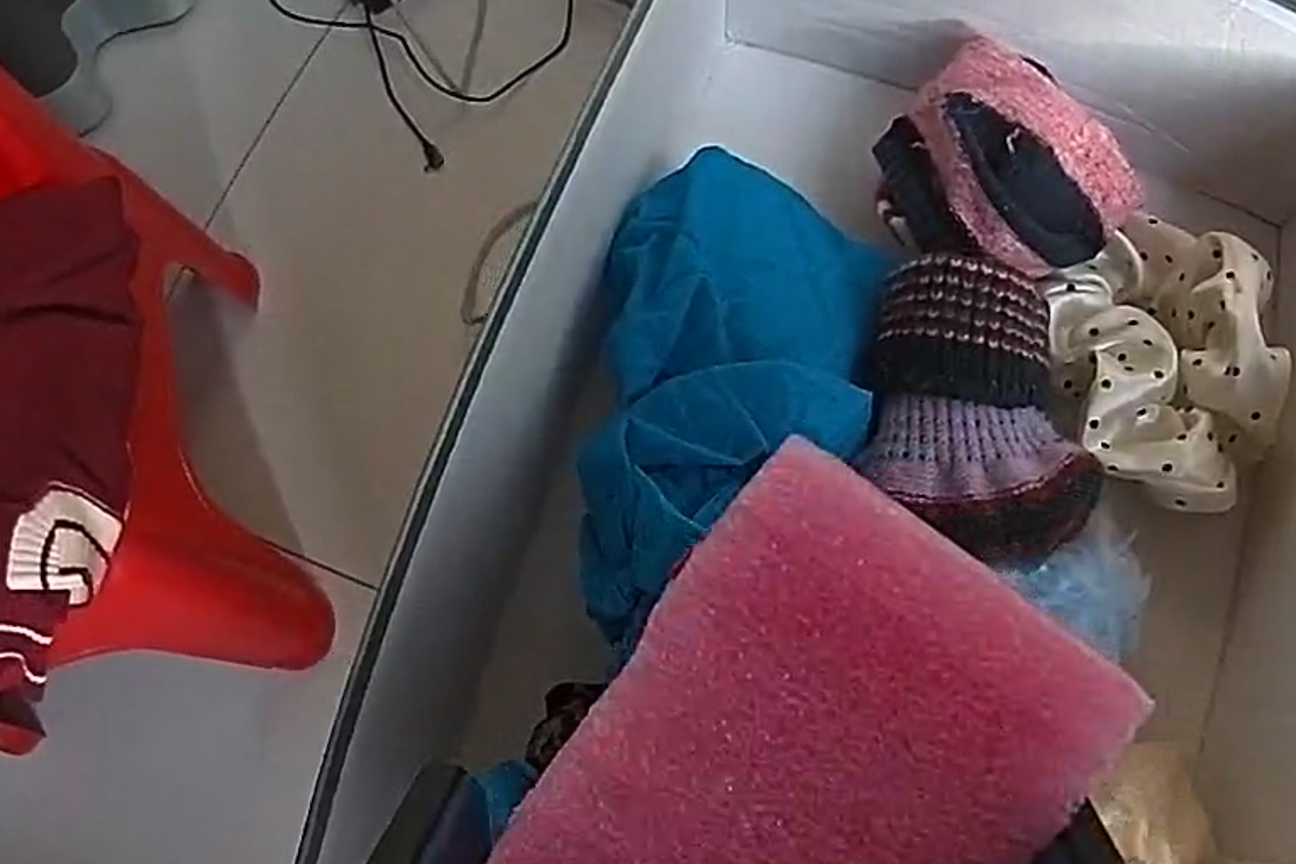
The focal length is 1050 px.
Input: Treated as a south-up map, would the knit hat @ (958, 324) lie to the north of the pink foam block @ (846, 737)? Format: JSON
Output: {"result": "no"}
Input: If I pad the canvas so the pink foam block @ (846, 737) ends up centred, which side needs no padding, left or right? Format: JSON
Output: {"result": "left"}
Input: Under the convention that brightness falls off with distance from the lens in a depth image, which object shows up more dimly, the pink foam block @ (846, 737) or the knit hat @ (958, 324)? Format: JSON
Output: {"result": "the knit hat"}
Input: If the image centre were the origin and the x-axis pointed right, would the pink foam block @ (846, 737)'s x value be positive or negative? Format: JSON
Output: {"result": "positive"}
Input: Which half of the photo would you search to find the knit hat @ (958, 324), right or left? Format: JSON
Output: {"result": "right"}
